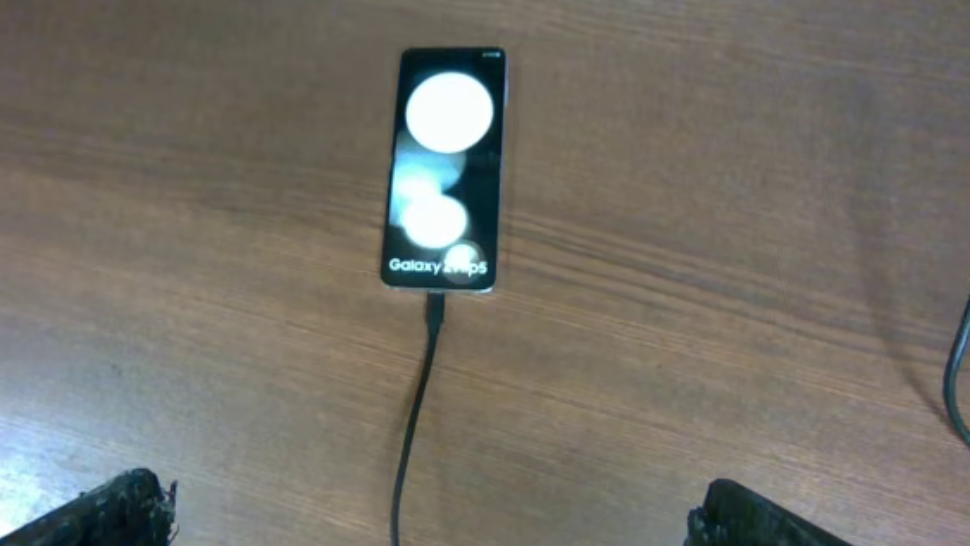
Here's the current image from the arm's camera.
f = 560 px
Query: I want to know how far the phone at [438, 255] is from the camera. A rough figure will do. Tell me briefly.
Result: In this image, the depth of the phone at [438, 255] is roughly 34 cm.
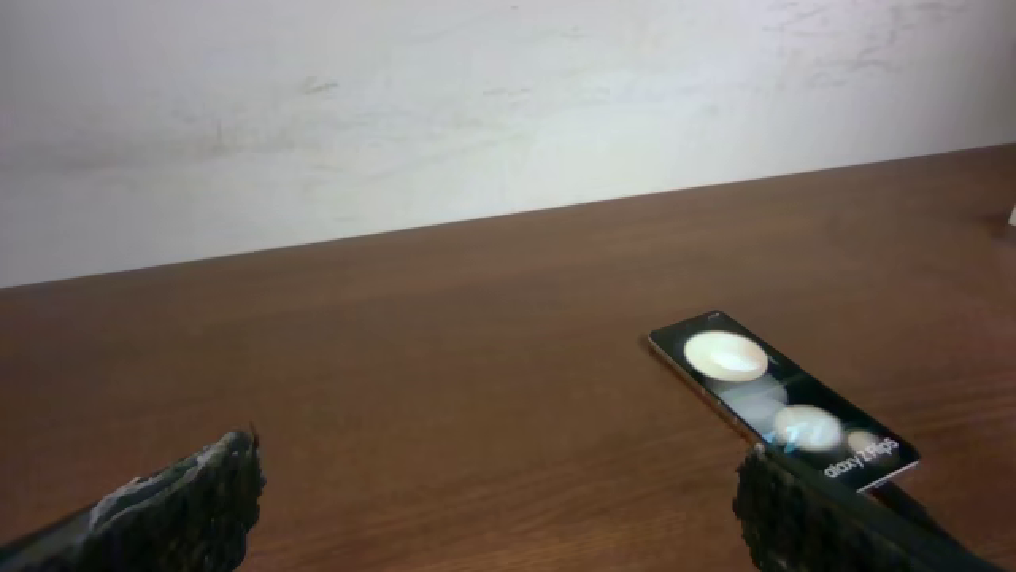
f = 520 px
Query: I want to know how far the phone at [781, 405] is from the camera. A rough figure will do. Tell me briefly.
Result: In this image, the depth of the phone at [781, 405] is roughly 32 cm.
